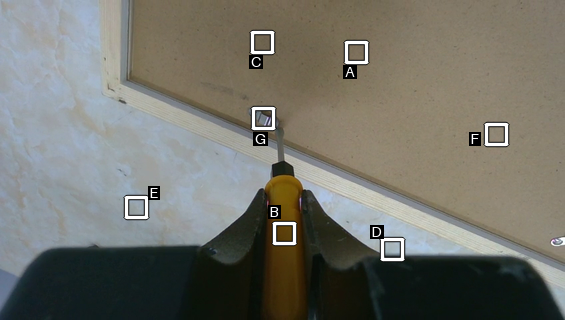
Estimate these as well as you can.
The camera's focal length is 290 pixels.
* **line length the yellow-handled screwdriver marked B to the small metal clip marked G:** 11.1 cm
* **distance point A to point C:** 5.6 cm
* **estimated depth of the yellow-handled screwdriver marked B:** 10.6 cm
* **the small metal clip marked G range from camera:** 20.0 cm
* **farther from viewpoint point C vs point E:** point E
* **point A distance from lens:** 16.5 cm
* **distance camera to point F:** 17.3 cm
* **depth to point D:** 25.2 cm
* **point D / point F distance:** 12.8 cm
